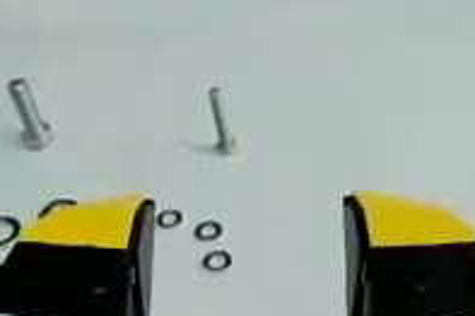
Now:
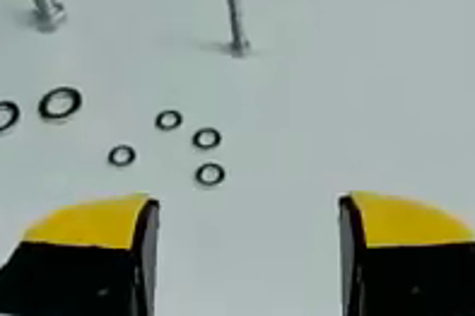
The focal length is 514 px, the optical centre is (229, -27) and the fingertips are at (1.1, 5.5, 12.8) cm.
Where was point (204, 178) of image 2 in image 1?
[210, 265]
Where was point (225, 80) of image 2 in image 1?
[217, 177]
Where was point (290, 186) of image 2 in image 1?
[292, 261]
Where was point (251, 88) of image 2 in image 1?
[242, 180]
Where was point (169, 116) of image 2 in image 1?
[170, 215]
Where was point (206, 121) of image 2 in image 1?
[205, 216]
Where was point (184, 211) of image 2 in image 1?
[187, 294]
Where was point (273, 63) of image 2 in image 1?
[258, 154]
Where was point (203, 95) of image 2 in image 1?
[199, 193]
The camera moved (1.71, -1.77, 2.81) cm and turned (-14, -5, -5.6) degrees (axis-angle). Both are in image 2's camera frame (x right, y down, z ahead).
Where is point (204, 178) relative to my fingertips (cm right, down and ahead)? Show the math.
Match in image 1: (210, 265)
Lens distortion: too large to triangulate
Estimated depth ≈ 30.6 cm
Right of the camera ≈ -1.6 cm
Down from the camera ≈ 12.9 cm
From the fingertips = (right, down, depth) - fingertips = (-1.6, 12.9, 30.6) - (1.1, 5.5, 12.8) = (-2.7, 7.4, 17.8) cm
Between the fingers? no
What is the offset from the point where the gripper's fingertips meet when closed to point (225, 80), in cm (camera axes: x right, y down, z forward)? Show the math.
Match in image 1: (217, 177)
Lens distortion: too large to triangulate
Estimated depth ≈ 37.8 cm
Right of the camera = (x - centre x) × depth / focal length = (225 - 229) × 37.8 / 514 = -0.3 cm
Down from the camera = (y - centre y) × depth / focal length = (80 - (-27)) × 37.8 / 514 = 7.9 cm
From the fingertips = (right, down, depth) - fingertips = (-0.3, 7.9, 37.8) - (1.1, 5.5, 12.8) = (-1.4, 2.4, 25.0) cm
Between the fingers? no
